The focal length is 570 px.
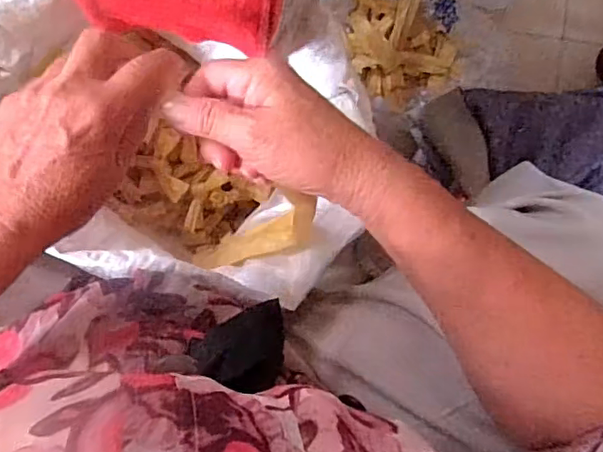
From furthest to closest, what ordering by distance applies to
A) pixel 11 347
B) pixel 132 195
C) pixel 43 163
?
pixel 132 195
pixel 11 347
pixel 43 163

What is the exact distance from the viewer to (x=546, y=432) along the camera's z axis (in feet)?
1.087

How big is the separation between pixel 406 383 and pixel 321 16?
0.285 metres

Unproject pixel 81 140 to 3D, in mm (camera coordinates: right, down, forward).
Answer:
(-116, -46, 285)

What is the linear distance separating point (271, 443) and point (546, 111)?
0.587 m

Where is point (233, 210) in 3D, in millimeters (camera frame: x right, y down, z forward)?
(-80, -20, 643)

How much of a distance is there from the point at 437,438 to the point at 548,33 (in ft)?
2.179

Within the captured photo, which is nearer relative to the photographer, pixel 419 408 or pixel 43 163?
pixel 43 163

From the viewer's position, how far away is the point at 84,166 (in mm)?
291

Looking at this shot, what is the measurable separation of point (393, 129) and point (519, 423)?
0.521 meters

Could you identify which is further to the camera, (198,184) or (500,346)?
(198,184)

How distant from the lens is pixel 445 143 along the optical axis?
71.1 centimetres

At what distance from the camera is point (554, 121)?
0.693 metres

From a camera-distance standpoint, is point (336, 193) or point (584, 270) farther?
point (584, 270)

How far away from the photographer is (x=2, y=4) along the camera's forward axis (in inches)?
15.90

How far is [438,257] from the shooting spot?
1.021 ft

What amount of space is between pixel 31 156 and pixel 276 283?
237 millimetres

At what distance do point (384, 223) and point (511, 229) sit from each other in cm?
15.3

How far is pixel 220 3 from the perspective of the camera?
37.5cm

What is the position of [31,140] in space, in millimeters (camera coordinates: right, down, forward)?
(-143, -46, 284)

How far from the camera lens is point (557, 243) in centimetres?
39.5

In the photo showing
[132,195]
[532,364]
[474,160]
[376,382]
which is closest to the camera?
[532,364]

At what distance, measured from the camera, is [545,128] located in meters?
0.686
